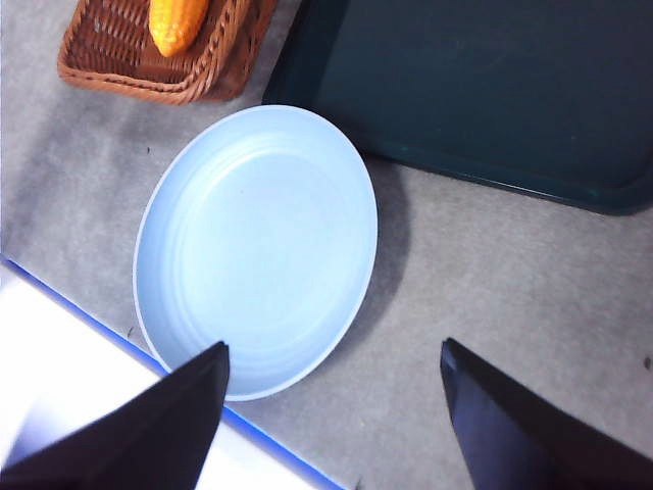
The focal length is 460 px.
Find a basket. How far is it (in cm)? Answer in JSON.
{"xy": [107, 53], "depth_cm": 42.3}
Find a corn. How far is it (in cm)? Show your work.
Pixel: (176, 19)
Edge pixels: (149, 28), (199, 28)
Size in the image = 199 - 149 = 50 px
True size ~ 3.9 cm
Distance = focal length * true size / size in the image = 460 * 3.9 / 50 = 35.9 cm
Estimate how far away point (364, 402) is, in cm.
27.3
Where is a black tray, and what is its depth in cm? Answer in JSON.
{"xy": [517, 96], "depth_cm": 26.8}
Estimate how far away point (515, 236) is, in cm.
25.5
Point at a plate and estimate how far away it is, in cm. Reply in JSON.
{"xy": [255, 254], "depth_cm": 33.2}
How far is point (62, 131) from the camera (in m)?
0.483
